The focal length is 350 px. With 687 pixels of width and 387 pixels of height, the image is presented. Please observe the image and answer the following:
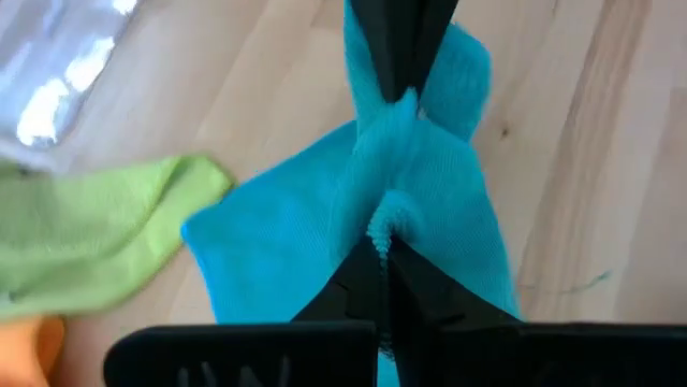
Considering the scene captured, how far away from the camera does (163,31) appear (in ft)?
1.003

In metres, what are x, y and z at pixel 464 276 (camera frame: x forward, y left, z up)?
(0.124, -0.042, -0.029)

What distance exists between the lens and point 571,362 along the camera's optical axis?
0.116 feet

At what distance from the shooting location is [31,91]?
0.321 metres

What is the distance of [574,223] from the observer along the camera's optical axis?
18.6cm

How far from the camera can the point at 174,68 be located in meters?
0.289

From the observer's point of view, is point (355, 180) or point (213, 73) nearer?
point (355, 180)

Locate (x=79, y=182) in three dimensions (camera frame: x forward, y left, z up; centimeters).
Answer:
(26.7, 20.7, 1.1)

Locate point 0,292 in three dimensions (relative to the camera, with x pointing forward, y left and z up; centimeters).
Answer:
(24.6, 24.7, -6.8)

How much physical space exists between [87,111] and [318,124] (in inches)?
8.41

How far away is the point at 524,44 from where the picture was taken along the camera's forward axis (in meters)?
0.225

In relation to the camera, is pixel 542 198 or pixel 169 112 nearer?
pixel 542 198

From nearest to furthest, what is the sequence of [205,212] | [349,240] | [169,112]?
[349,240] < [205,212] < [169,112]

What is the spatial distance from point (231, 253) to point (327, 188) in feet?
0.242

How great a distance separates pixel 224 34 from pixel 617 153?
292mm

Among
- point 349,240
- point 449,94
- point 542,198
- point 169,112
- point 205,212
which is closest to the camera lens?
point 349,240

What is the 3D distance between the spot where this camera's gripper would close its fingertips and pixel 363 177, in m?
0.027

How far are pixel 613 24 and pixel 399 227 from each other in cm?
22.3

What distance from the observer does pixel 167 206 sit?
9.57 inches

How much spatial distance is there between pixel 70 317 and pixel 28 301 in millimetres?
27

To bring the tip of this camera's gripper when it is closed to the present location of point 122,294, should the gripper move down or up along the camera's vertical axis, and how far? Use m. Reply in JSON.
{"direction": "down", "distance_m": 0.046}

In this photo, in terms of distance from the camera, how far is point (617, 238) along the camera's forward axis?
180mm

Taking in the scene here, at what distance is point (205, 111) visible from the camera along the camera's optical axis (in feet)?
0.877

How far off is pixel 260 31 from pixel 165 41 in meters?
0.091

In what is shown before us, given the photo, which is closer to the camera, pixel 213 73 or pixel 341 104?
pixel 341 104

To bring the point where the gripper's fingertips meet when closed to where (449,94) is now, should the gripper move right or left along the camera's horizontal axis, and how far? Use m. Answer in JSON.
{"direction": "right", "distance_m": 0.031}

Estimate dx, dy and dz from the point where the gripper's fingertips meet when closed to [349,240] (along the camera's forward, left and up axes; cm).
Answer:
(0.6, 0.9, 0.5)
